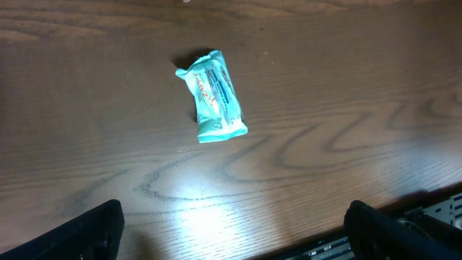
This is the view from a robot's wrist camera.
For alignment with the teal packet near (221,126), what lateral step should the arm take?
Answer: 0.6 inches to the left.
